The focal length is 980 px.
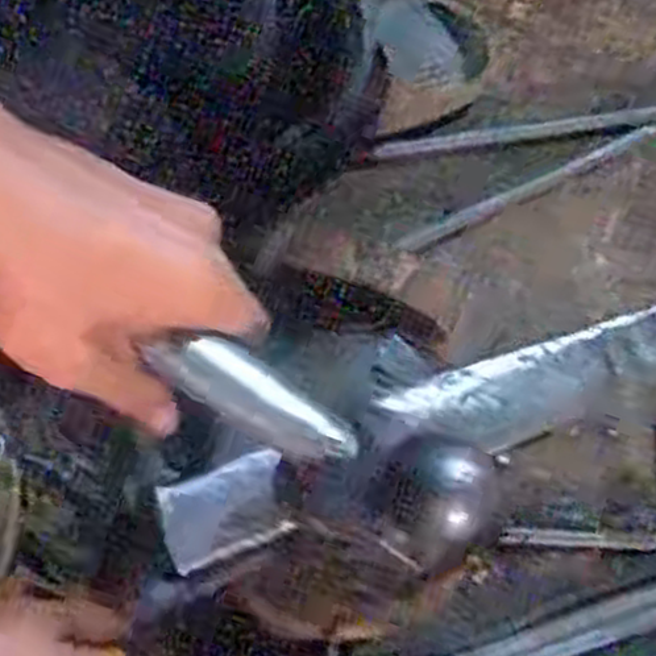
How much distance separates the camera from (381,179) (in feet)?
2.826

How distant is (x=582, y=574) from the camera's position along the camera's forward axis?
2.769 ft

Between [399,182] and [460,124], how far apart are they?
81 millimetres

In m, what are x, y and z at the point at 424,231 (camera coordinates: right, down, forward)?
(0.083, -0.084, 0.872)

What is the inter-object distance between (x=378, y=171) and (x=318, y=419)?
53.5 cm

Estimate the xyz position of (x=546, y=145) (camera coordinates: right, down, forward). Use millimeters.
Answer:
(191, -162, 901)

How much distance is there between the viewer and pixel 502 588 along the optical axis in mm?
823

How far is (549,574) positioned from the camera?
83.6 cm

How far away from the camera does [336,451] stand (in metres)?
0.353

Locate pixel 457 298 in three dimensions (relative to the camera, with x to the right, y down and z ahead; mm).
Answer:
(110, -26, 867)

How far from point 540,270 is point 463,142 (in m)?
0.131

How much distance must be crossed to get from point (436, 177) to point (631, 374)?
394mm

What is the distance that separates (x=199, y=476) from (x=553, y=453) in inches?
18.11

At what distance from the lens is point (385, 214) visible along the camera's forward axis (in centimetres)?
85.9

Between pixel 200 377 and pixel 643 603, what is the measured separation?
621 mm

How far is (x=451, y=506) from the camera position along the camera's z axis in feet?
1.023

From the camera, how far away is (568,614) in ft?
2.734

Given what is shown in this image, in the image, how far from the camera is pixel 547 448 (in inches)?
33.11
